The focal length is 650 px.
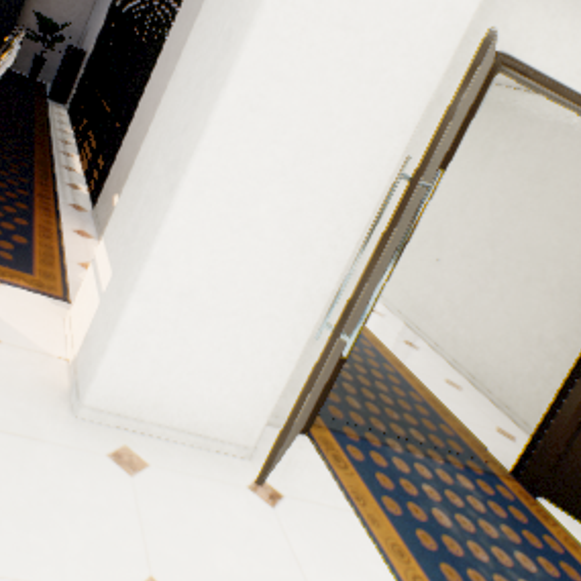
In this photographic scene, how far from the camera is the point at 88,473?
9.49 ft

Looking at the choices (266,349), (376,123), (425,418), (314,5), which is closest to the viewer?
(314,5)

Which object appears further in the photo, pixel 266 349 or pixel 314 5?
pixel 266 349

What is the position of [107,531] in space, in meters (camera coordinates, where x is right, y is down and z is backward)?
(-0.74, 0.92, -2.66)

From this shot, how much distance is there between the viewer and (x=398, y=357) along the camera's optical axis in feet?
22.3

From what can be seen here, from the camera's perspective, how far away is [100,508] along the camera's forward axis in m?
2.75

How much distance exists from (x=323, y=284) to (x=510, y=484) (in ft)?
8.64

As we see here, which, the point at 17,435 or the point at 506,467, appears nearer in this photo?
the point at 17,435

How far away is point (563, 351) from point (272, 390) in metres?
3.81

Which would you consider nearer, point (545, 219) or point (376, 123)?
point (376, 123)

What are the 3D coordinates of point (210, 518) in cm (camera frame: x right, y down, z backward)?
(-38, 99, -308)

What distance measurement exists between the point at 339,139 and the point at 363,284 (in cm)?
69

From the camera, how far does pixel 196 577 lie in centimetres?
272

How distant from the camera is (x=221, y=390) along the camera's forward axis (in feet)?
11.3

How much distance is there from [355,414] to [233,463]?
156 cm

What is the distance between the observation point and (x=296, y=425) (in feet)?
12.0

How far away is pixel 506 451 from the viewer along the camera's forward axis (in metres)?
5.84

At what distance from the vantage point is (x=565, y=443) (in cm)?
514

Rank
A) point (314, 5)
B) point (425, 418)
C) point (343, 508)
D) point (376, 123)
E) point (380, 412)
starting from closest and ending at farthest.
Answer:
point (314, 5) < point (376, 123) < point (343, 508) < point (380, 412) < point (425, 418)

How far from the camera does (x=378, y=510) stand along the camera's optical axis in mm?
3896

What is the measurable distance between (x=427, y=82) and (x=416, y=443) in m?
2.79

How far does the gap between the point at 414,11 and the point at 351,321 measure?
1571mm

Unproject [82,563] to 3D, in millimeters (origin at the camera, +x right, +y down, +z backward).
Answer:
(-768, 968, -2458)
